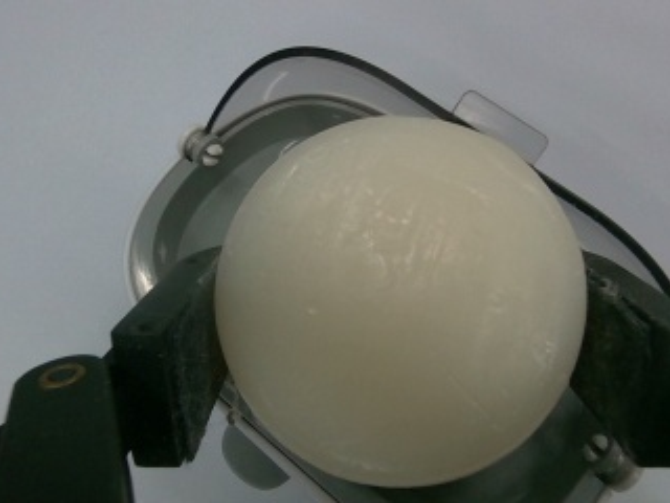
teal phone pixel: Not in frame
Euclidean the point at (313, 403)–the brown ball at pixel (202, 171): No brown ball visible
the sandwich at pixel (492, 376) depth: Can't see any sandwich
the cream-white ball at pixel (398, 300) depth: 7cm
